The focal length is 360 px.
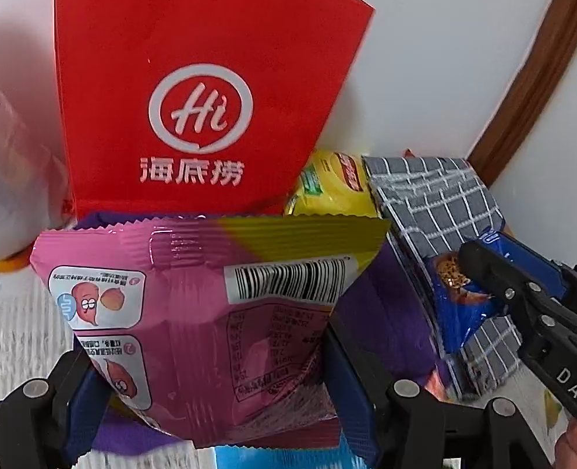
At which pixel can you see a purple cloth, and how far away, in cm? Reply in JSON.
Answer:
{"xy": [378, 317], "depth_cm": 37.8}

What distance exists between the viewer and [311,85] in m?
0.274

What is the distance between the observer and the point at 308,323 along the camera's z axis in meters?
0.096

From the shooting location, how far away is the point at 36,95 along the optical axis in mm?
280

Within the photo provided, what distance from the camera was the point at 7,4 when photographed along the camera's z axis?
0.197 m

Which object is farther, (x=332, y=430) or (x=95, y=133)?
(x=95, y=133)

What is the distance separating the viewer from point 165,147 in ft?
0.929

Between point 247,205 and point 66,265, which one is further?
point 247,205

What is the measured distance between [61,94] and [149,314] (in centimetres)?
22.1

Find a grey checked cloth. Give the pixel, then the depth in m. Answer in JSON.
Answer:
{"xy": [436, 194], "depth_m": 0.505}

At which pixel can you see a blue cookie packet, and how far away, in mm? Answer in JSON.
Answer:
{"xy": [457, 305], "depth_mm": 167}

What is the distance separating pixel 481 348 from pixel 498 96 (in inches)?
17.80

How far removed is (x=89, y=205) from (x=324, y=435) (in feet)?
0.955

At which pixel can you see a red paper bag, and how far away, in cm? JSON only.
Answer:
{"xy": [204, 78], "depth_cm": 24.4}

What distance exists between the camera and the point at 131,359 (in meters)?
0.076

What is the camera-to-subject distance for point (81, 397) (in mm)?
68

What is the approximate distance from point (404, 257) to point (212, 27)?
326 mm

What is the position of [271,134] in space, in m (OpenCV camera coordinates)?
(-0.014, -0.087, 0.306)

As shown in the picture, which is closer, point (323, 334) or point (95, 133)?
point (323, 334)

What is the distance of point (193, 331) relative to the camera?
3.10 inches

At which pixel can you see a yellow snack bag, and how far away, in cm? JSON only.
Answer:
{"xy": [329, 186], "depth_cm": 43.7}

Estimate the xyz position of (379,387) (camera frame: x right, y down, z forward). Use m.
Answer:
(0.023, 0.036, 0.079)
